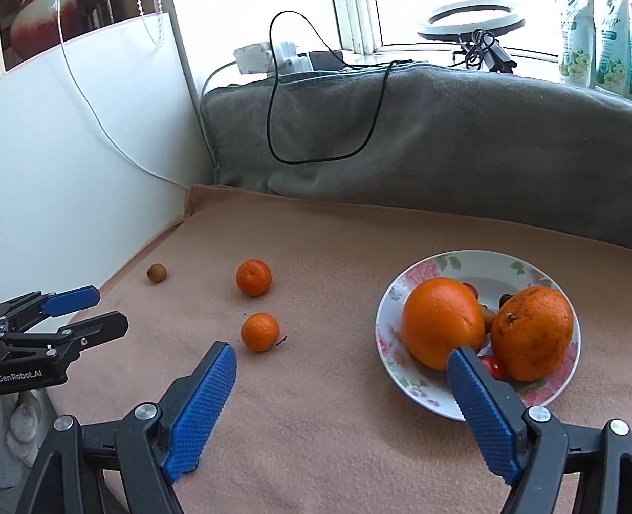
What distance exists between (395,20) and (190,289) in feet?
3.660

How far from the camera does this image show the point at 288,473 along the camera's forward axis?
0.190 metres

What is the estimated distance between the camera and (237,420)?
0.765 ft

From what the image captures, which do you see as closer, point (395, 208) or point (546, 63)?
point (395, 208)

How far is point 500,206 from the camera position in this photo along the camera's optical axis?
32.8 cm

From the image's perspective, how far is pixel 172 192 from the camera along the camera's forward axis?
525mm

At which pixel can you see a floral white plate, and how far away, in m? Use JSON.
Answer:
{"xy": [390, 351], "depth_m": 0.234}

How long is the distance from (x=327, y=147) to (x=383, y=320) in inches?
9.98

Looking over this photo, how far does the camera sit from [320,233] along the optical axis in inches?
16.76

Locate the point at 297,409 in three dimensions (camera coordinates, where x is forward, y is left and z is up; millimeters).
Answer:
(233, 17, -122)

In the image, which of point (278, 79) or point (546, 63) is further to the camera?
point (546, 63)

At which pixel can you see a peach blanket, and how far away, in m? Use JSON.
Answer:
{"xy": [337, 479], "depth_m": 0.181}

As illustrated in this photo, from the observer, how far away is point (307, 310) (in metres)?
0.324

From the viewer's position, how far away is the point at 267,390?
0.255m

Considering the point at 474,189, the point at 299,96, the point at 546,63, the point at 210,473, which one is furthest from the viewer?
the point at 546,63

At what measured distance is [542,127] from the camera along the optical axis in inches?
9.64

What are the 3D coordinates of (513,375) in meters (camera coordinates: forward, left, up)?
(0.184, -0.141, -0.086)

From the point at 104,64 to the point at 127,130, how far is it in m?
0.125

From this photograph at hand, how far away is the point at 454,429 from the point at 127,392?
0.317 m
